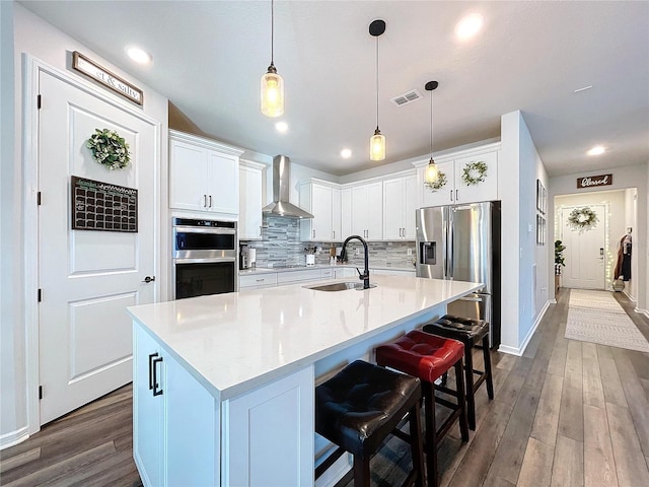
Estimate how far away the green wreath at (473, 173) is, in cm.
328.5
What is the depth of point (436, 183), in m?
3.592
